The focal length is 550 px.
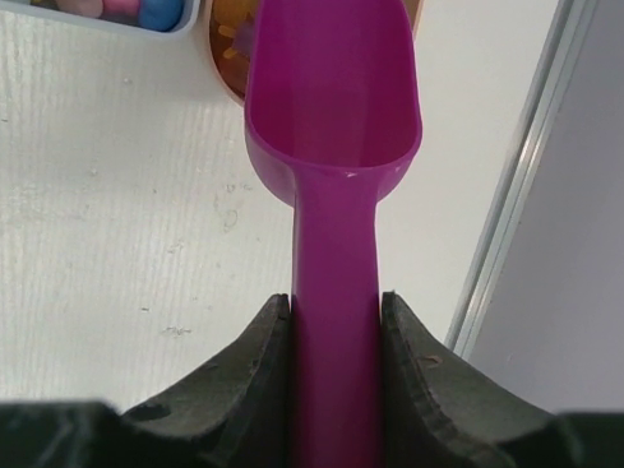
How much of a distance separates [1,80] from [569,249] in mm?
368

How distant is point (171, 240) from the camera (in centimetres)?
30.9

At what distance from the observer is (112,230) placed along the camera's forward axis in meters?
0.30

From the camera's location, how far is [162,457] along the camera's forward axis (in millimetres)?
46

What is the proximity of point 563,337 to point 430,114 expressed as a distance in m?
0.20

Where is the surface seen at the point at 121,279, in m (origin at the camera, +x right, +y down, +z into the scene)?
(-0.104, 0.025, 0.308)

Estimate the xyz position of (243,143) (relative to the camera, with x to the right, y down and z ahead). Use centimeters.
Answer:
(-3.7, -4.9, 30.2)

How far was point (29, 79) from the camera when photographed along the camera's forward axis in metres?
0.26

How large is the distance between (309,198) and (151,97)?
159 mm

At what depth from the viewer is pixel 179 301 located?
325 millimetres

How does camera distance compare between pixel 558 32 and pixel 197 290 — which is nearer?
pixel 197 290

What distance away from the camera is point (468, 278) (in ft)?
1.34

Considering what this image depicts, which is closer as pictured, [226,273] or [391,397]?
[391,397]

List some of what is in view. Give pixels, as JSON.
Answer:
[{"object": "magenta scoop", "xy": [334, 66]}]

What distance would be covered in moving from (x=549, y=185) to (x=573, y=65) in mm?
89

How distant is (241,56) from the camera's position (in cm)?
25.4

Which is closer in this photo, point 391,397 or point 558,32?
point 391,397

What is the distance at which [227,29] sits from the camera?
9.90 inches
